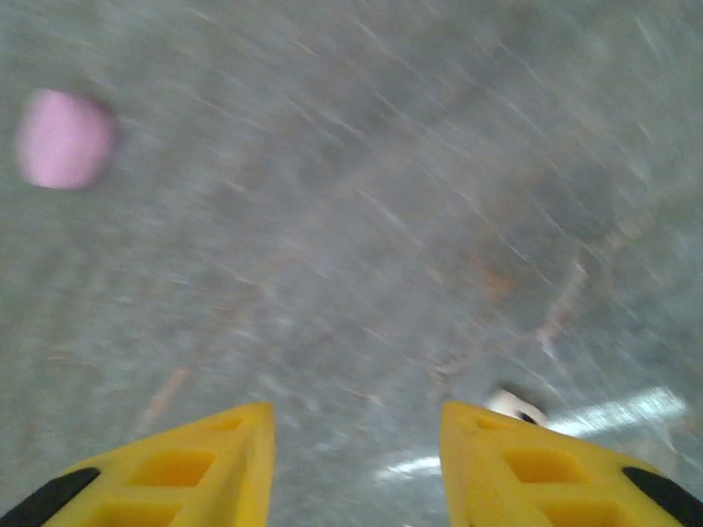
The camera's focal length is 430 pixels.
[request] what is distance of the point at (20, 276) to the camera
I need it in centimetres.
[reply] 32.1 cm
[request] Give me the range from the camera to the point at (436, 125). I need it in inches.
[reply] 6.9 in
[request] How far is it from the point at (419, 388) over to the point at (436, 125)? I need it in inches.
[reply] 4.5 in
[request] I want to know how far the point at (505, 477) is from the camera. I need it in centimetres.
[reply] 6.1 cm
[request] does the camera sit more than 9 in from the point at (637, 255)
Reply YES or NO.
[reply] NO
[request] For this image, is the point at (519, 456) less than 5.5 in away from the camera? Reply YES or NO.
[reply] YES
